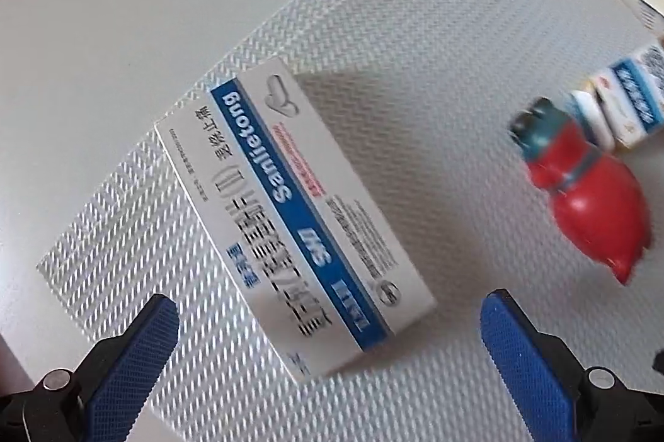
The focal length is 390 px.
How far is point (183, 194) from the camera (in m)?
0.148
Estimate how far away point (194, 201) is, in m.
0.129
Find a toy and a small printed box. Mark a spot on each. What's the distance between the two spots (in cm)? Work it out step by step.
Toy: at (598, 203), depth ~ 11.3 cm
Small printed box: at (317, 265), depth ~ 12.5 cm
Gap in the image plane ~ 10.1 cm
Depth gap = 12.5 - 11.3 = 1.2 cm
Straight-line distance = sqrt(gap in the image plane**2 + depth gap**2) = sqrt(10.1**2 + 1.2**2) = 10.2 cm
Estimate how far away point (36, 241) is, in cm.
14.4
